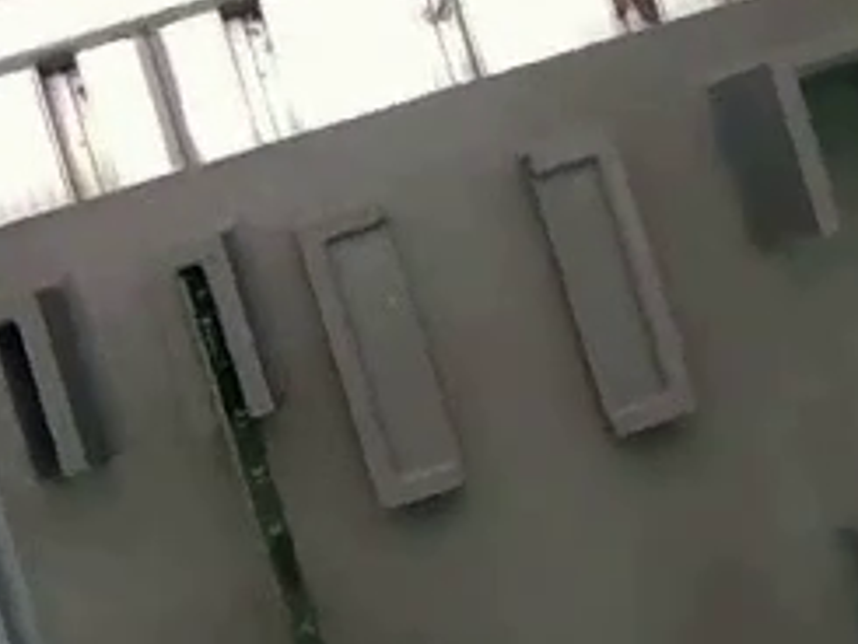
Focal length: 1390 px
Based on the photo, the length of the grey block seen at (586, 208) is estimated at 5.8 centimetres.
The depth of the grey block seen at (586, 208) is 27.3 centimetres.
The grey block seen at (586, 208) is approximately 1.8 centimetres in width.
